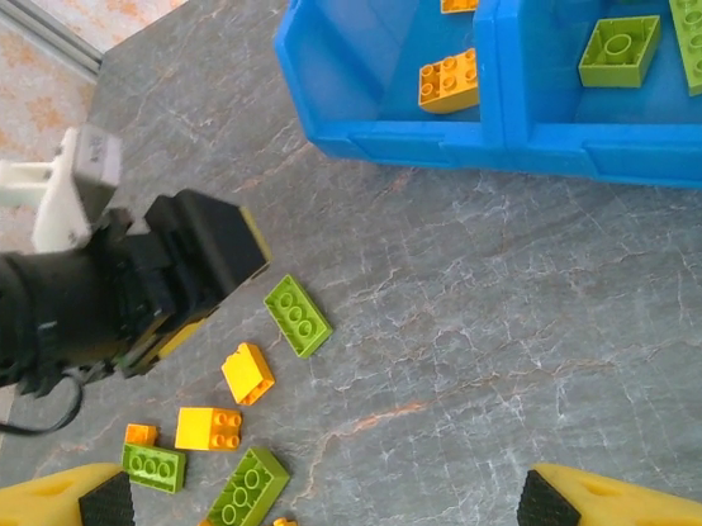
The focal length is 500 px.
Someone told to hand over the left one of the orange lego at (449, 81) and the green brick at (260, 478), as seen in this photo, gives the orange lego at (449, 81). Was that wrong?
yes
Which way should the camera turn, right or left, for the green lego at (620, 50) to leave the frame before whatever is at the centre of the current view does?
left
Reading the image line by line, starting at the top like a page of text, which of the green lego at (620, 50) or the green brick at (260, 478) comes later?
the green brick
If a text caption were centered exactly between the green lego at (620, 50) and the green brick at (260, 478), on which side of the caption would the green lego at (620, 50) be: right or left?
right
